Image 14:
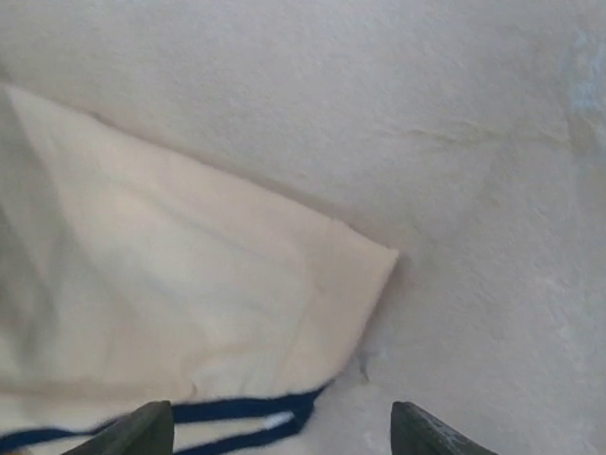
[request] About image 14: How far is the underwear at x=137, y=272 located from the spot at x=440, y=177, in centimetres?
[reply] 12.1 cm
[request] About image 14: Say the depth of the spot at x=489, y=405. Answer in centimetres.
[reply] 20.1 cm
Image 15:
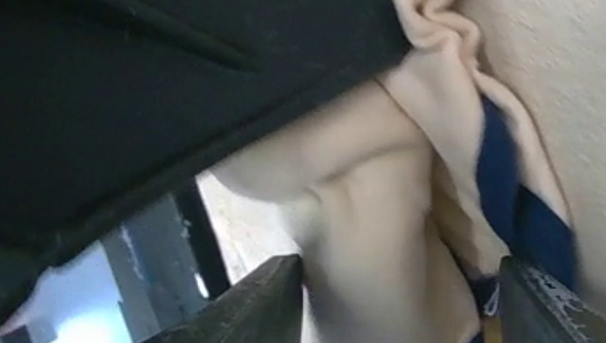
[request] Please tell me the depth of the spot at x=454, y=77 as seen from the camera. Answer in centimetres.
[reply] 13.6 cm
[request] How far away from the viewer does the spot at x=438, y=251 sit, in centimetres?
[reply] 15.4 cm
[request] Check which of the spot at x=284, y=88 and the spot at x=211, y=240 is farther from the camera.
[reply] The spot at x=211, y=240
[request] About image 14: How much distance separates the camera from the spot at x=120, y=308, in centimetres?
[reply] 23.5 cm
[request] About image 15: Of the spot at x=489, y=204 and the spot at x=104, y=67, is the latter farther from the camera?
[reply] No
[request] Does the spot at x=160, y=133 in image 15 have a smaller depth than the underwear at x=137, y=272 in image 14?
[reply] Yes
